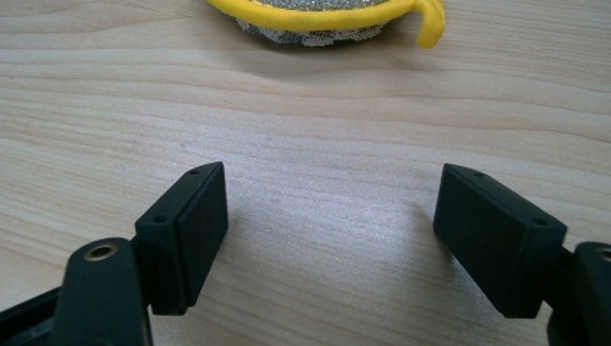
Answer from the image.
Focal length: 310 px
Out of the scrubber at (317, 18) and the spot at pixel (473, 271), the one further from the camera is the scrubber at (317, 18).
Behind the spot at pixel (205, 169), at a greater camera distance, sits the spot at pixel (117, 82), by 5 centimeters.
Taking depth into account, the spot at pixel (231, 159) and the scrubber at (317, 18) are 6 centimeters apart.
